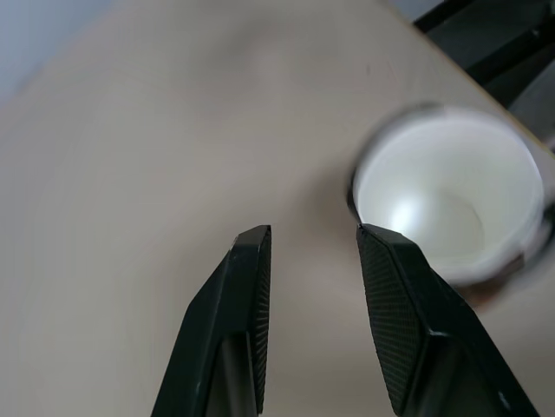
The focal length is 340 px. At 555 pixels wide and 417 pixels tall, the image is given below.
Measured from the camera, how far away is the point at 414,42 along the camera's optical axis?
1.053 ft

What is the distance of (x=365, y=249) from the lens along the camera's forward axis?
0.093 m

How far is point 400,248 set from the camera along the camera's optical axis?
0.076 metres

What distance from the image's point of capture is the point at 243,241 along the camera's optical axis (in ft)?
0.269

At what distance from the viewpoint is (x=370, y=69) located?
0.330 meters

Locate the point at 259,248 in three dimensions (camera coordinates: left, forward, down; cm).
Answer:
(0.4, 7.8, 0.9)

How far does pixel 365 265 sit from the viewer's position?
96mm

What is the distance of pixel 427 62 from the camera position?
309 millimetres

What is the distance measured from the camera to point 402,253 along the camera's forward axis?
0.074 meters

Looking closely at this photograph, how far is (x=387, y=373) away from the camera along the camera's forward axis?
78 mm

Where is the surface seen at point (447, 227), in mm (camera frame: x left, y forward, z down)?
(-126, 253, 13)

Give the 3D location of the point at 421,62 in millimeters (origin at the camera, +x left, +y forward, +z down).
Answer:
(-133, 312, -136)
